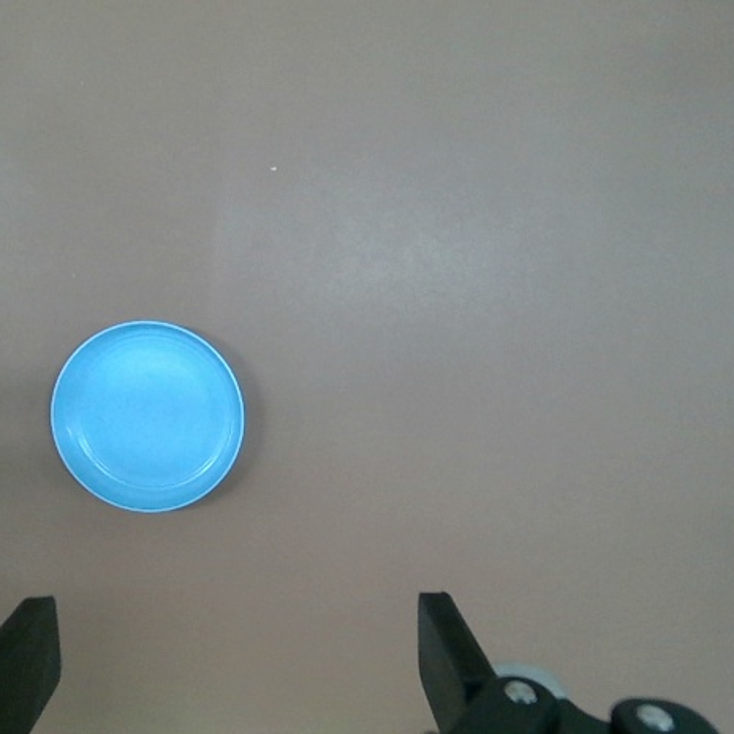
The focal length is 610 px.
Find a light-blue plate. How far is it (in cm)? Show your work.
Pixel: (146, 404)
Edge pixels: (51, 416), (242, 416)
Apparent size = 242 − 51 = 191 px
Actual size ≈ 19.8 cm
Distance from the camera = focal length × actual size / apparent size = 610 × 19.8 / 191 = 63.2 cm
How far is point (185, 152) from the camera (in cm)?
61.8
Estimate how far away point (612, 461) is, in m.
0.648
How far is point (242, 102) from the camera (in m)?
0.612
